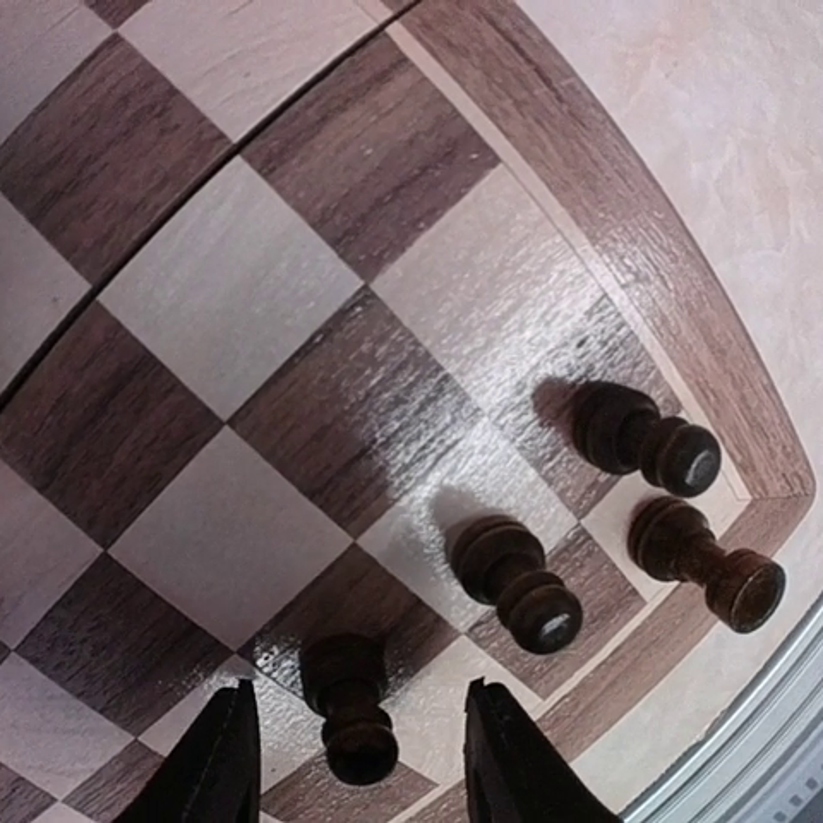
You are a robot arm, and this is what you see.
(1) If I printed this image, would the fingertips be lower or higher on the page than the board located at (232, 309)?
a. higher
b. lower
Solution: b
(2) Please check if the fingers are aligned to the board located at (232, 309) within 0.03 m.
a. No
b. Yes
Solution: a
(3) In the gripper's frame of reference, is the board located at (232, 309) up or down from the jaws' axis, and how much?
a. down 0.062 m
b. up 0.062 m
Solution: b
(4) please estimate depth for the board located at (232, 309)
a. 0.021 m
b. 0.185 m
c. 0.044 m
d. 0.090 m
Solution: d
